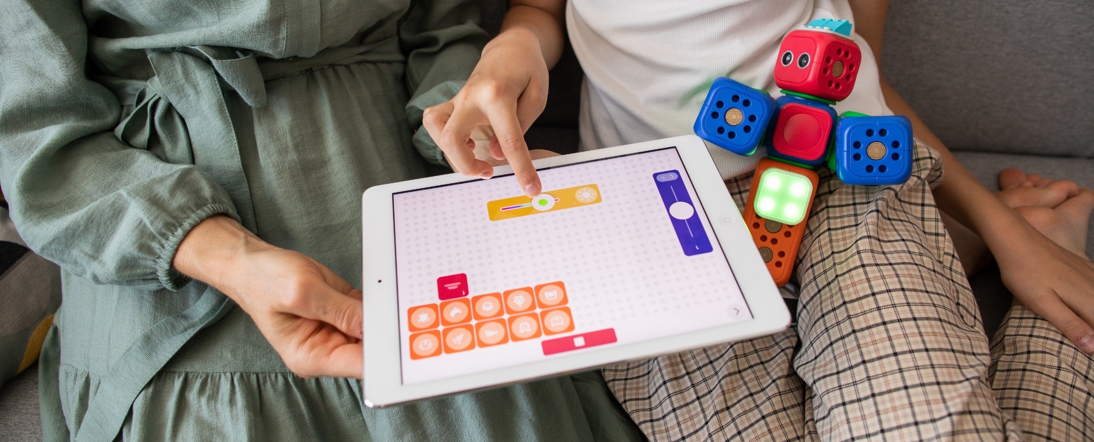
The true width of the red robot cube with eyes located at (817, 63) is 4.2 cm.
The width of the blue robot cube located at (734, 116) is 4.9 cm.
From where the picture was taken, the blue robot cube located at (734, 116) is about 46.2 cm away.
